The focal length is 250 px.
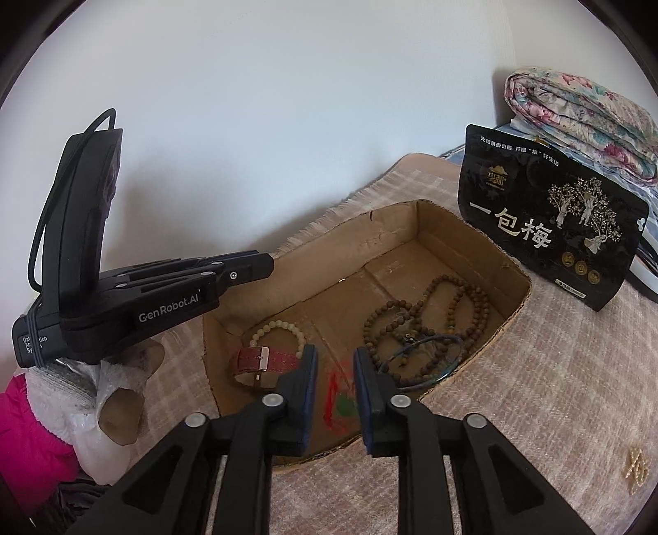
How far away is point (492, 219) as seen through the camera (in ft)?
0.81

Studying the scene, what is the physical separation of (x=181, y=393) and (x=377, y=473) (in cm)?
22.7

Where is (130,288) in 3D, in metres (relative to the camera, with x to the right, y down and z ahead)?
(-0.085, 0.001, 0.083)

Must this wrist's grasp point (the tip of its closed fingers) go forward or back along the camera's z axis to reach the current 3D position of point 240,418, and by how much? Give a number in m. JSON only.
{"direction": "back", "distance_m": 0.063}

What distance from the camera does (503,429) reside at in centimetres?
14.4

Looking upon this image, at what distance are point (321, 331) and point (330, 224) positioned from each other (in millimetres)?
180

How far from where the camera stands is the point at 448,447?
2.39 inches

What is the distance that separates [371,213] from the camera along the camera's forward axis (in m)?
0.26

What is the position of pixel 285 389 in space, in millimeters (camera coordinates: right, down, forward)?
(-16, 37, 84)

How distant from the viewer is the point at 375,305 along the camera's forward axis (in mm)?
251

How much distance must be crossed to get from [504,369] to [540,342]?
0.176 ft

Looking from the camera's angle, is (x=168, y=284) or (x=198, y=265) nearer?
(x=168, y=284)

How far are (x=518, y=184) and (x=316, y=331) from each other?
10.67 inches

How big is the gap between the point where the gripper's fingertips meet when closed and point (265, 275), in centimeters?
8.5

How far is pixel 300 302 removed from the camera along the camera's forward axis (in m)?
0.28

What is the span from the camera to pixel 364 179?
1.421 feet

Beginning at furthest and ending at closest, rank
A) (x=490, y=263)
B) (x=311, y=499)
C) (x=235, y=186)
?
1. (x=235, y=186)
2. (x=490, y=263)
3. (x=311, y=499)

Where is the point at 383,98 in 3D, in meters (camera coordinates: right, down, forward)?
(0.095, -0.340, 0.362)

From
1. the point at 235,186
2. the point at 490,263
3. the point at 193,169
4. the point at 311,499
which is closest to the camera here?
the point at 311,499

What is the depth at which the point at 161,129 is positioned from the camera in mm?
197

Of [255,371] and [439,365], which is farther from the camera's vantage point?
[439,365]

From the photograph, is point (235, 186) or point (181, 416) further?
point (235, 186)

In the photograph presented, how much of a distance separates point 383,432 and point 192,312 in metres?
0.09

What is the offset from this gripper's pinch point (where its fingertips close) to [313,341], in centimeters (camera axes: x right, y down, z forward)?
(-1.7, 1.7, 11.0)

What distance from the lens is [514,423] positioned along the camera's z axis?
14.3 cm

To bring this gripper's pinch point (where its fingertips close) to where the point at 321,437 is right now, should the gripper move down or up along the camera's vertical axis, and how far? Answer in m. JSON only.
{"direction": "down", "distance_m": 0.085}

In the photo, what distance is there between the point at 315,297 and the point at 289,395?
199mm
